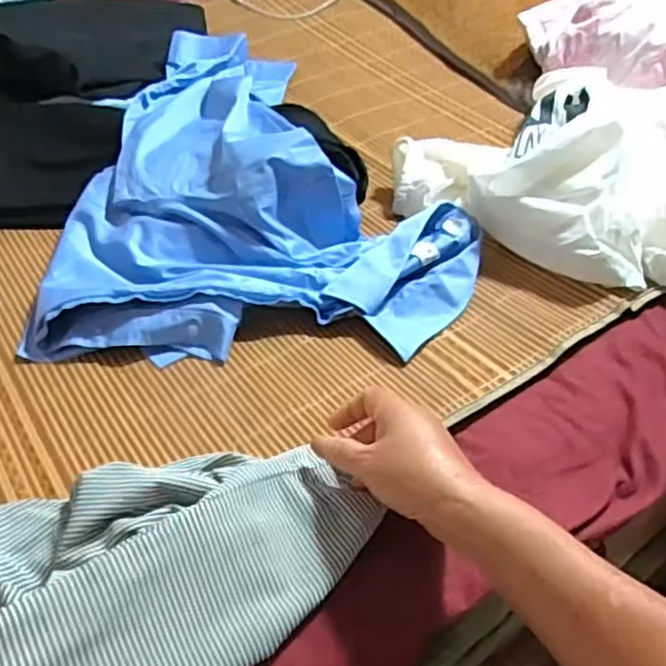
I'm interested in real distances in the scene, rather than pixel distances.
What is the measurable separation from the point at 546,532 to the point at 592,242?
344 millimetres

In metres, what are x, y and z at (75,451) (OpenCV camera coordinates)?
(-0.204, 0.093, 0.543)

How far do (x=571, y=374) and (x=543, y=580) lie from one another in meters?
0.263

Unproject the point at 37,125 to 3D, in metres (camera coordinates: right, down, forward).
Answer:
(-0.376, -0.263, 0.889)

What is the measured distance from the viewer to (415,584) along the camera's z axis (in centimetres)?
46.6

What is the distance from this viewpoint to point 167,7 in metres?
1.104

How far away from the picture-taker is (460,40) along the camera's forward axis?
108.2cm

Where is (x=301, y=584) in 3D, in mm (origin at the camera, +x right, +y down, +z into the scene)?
(-20, 162, 444)

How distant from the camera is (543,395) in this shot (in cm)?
59.2

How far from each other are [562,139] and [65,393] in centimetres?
50.5

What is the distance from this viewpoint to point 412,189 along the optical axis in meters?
0.769

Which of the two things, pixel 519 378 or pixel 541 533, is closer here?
pixel 541 533

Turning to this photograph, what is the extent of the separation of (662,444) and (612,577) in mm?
221

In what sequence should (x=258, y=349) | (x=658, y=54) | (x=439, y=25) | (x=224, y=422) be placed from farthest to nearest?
(x=439, y=25) > (x=658, y=54) > (x=258, y=349) > (x=224, y=422)

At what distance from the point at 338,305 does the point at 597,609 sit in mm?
361

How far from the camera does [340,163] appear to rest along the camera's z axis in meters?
0.720

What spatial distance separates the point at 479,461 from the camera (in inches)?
21.80

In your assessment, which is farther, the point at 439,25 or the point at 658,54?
the point at 439,25

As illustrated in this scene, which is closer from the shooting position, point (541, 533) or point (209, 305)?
point (541, 533)

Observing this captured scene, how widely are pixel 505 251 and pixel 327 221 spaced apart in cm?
18.3

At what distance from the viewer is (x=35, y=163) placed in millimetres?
858

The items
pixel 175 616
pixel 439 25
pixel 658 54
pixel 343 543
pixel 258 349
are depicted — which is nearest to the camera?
pixel 175 616

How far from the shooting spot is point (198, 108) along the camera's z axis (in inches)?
33.76
